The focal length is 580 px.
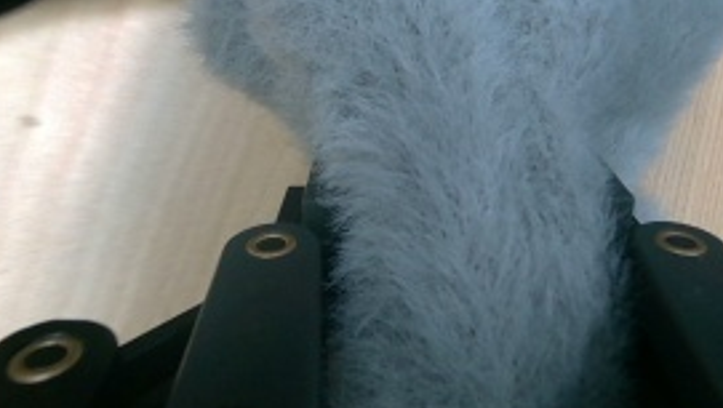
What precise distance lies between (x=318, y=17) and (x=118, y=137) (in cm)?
10.4

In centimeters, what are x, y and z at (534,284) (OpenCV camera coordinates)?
(2.3, 1.0, 7.5)

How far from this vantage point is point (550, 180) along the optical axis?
7.8 cm

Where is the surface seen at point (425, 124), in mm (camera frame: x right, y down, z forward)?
(9, -11, 81)

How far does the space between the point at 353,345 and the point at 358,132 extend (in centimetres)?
2.9

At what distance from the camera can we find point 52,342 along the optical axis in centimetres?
6.6

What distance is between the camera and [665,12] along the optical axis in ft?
0.285

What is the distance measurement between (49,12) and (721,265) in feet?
0.599

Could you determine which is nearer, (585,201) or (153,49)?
(585,201)

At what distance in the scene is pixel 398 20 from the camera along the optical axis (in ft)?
0.271

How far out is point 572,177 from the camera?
0.257ft

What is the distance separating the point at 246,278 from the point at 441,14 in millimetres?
46

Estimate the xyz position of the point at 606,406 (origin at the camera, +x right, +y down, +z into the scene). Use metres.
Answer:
(0.031, 0.025, 0.072)

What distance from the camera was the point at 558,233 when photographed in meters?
0.076

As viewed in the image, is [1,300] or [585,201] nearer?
[585,201]

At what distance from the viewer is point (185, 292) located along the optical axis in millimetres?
164

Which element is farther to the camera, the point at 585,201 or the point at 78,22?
the point at 78,22

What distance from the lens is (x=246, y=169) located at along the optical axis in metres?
0.171

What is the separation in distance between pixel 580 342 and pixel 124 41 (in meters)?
0.155

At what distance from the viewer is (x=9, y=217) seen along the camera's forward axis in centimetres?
16.1
